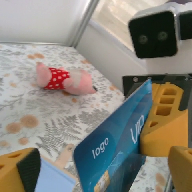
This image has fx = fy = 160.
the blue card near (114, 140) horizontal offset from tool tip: 0.005 m right
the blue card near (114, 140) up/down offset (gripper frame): 0.019 m up
